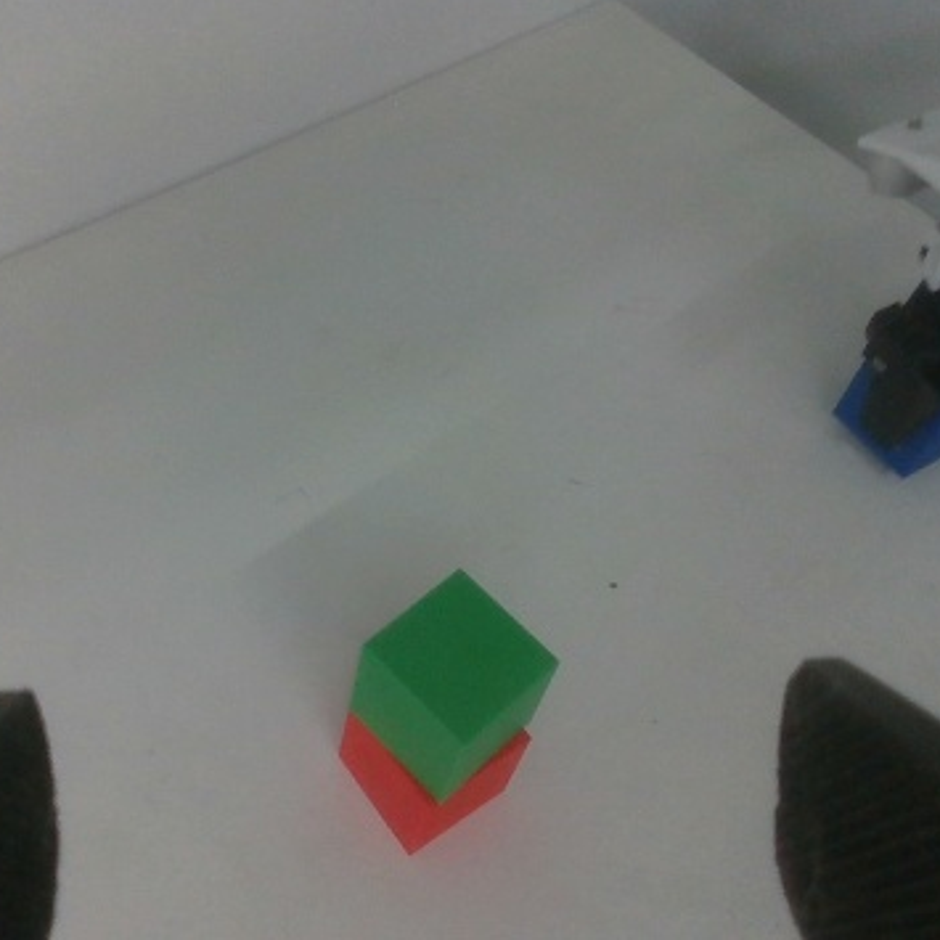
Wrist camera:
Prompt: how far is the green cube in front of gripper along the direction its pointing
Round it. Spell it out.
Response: Twenty-five centimetres.

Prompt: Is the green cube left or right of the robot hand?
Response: Right.

